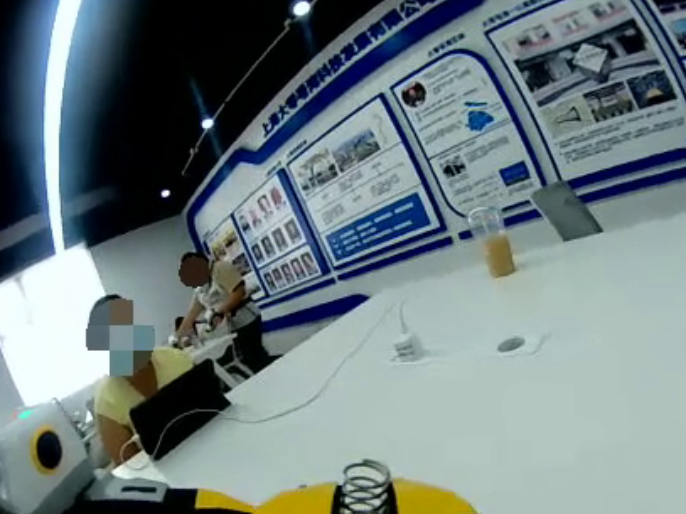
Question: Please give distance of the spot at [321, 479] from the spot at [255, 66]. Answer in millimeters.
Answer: 3355 mm

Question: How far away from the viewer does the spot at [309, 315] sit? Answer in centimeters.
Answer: 370.2 cm

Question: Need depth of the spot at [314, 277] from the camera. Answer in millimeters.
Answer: 3426 mm

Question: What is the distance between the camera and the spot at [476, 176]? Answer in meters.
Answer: 2.091 m

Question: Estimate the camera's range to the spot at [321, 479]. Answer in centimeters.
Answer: 31.9 cm

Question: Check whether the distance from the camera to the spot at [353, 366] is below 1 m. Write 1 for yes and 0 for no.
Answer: 1

